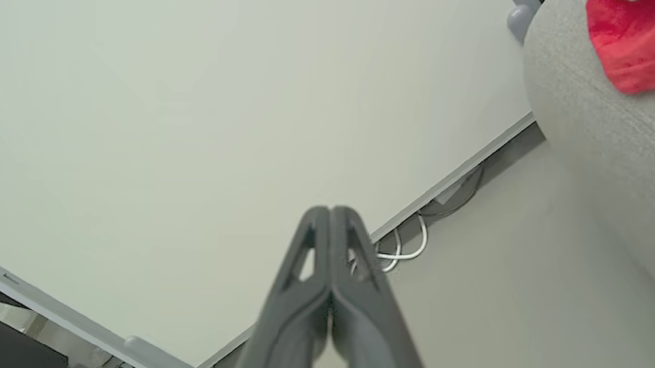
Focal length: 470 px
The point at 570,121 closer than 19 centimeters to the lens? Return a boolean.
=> false
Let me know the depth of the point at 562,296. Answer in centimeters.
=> 60.9 centimeters
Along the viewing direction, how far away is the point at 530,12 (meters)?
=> 0.693 meters
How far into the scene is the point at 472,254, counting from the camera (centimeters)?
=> 77.7 centimeters
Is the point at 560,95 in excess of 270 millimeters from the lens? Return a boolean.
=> true
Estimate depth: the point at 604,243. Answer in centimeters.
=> 61.5 centimeters
